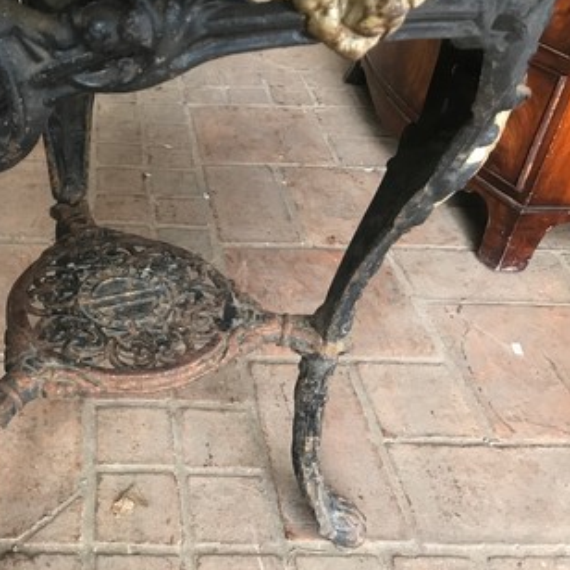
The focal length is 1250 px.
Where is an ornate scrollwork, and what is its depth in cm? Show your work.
Location: (123, 304)
Endpoints: (19, 300), (234, 309)
Size in pixels = √((234 − 19)² + (309 − 300)²) = 215 px
Actual size ≈ 23.5 cm
Depth = focal length × actual size / size in pixels = 1250 × 23.5 / 215 = 136.6 cm
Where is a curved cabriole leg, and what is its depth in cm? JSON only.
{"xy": [409, 202], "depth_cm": 114.5}
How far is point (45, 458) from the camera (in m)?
1.505
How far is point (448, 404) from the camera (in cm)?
161.4
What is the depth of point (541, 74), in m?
1.720
